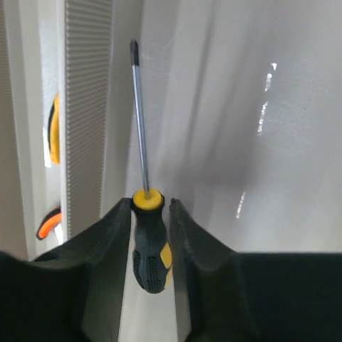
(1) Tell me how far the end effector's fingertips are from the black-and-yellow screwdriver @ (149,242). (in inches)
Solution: Approx. 0.8 in.
